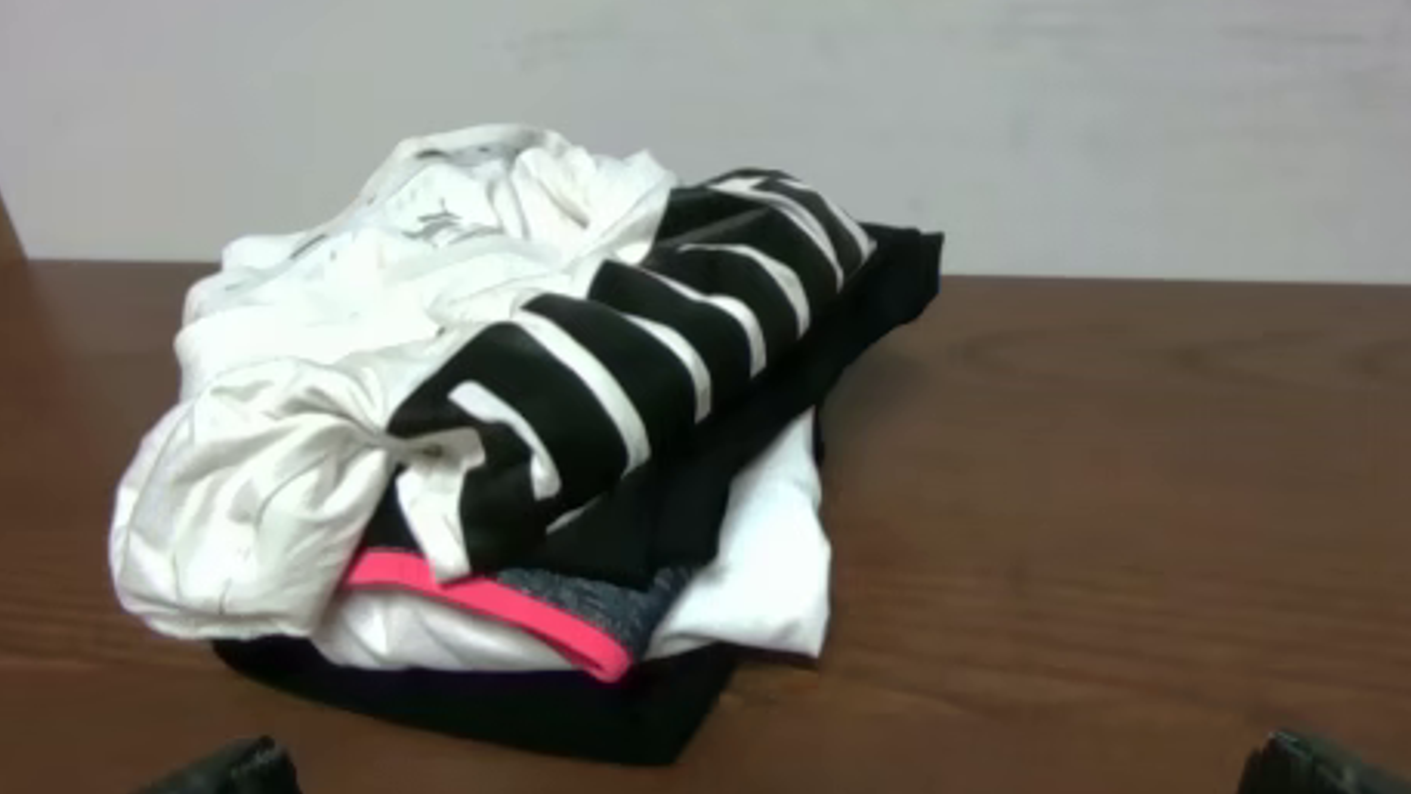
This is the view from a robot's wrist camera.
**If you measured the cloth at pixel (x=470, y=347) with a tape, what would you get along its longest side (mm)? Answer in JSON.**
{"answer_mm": 239}

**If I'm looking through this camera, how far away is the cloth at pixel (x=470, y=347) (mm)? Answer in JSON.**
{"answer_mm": 271}

